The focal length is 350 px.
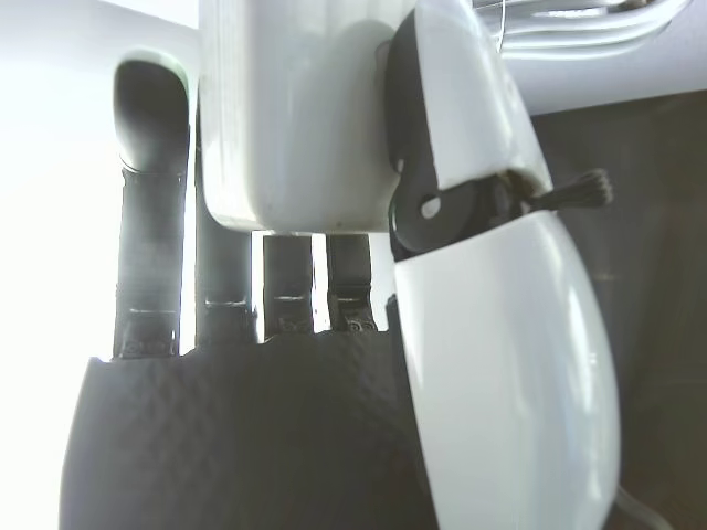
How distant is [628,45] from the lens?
204 mm

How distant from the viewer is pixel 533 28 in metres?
0.20

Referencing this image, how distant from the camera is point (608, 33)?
20.0 cm
